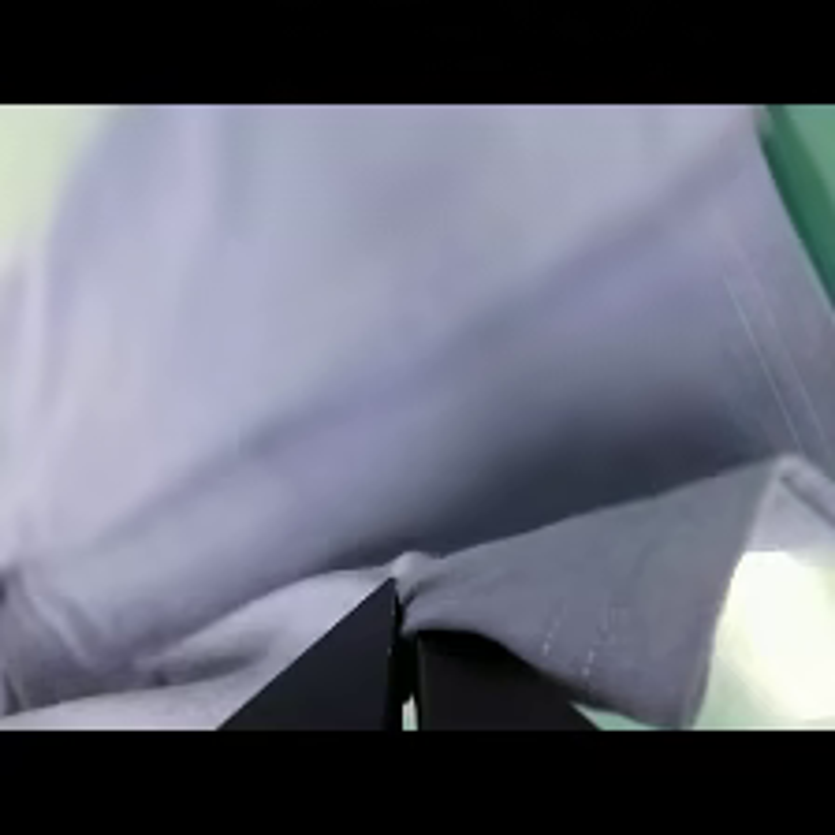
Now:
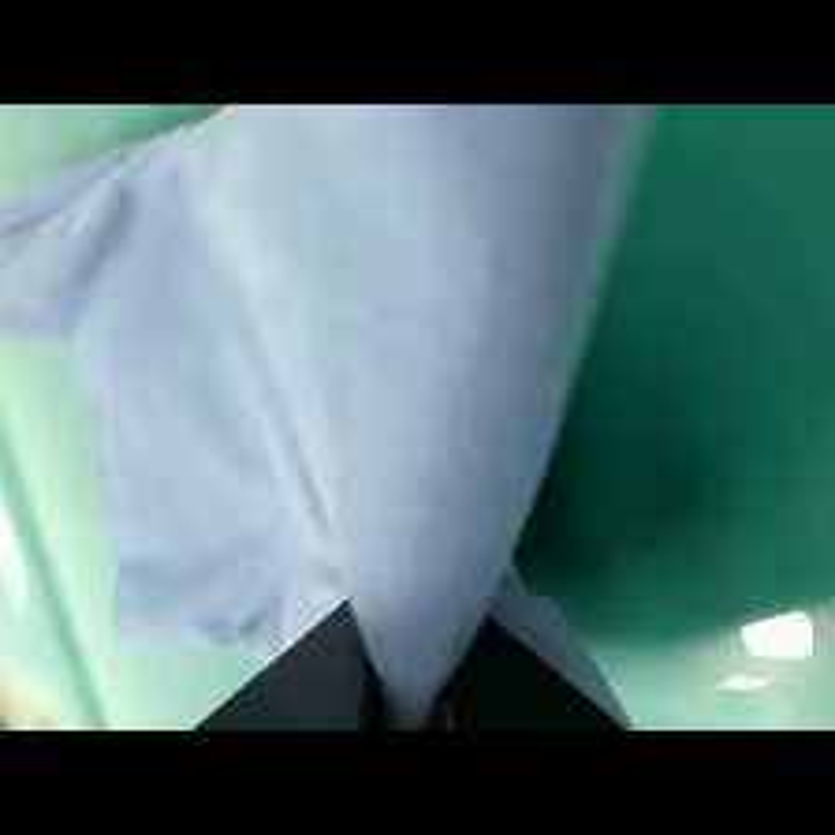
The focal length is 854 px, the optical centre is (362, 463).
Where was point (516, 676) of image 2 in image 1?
on the gripper
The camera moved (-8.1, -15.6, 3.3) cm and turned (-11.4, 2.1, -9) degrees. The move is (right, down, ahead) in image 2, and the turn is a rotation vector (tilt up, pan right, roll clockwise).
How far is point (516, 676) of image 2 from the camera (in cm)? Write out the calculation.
Same point in image 1: it moves with the camera, so can't triangulate
Depth ~ 14.3 cm
